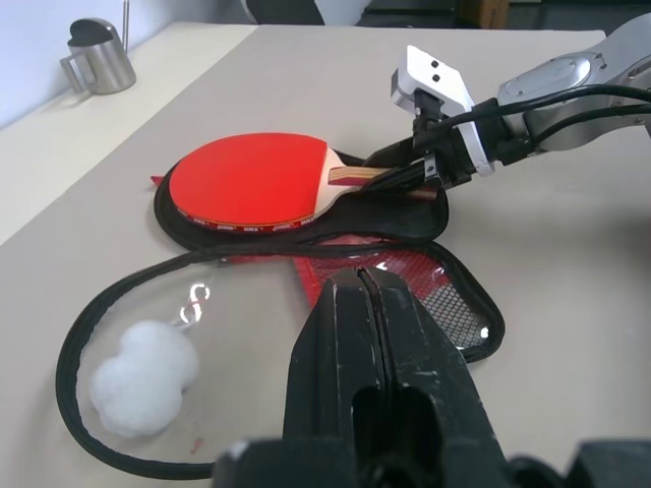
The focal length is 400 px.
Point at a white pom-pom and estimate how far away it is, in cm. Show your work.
Pixel: (138, 385)
Endpoints: (113, 357), (180, 407)
Apparent size = √((180 − 113)² + (407 − 357)²) = 84 px
True size ≈ 4.8 cm
Distance = focal length × true size / apparent size = 400 × 4.8 / 84 = 22.9 cm
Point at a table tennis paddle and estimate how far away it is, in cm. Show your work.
Pixel: (265, 182)
Endpoints: (170, 183), (363, 183)
Apparent size = 363 − 170 = 193 px
True size ≈ 18.1 cm
Distance = focal length × true size / apparent size = 400 × 18.1 / 193 = 37.5 cm
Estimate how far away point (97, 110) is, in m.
0.57
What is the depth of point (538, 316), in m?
0.28
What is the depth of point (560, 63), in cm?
25.9
